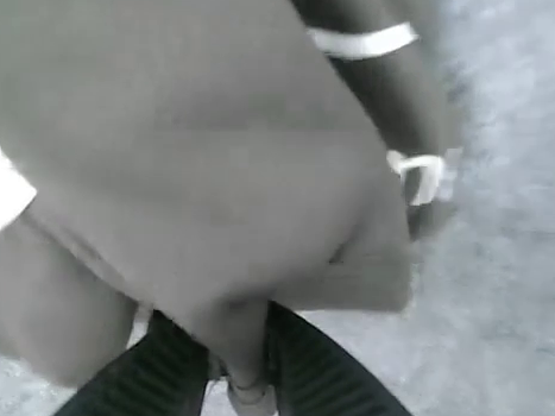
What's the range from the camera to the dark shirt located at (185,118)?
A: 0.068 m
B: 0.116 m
B
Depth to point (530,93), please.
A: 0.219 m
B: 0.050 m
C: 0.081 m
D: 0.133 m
D
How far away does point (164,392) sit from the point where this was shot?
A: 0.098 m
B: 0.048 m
A
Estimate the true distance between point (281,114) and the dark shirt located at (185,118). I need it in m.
0.021 m
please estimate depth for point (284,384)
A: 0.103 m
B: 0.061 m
A
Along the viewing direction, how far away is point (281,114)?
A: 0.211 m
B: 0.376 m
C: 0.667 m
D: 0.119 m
D
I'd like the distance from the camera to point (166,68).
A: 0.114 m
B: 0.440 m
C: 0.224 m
A
